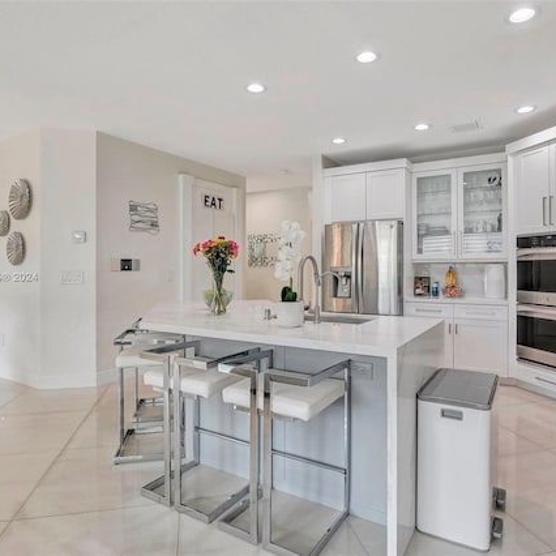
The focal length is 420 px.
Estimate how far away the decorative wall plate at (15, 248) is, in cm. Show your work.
Endpoints: (15, 231), (15, 265)
Actual span: about 35.5 cm
Span in the image = 265 - 231 = 34 px
Distance = focal length * actual span / span in the image = 420 * 35.5 / 34 = 438.5 cm
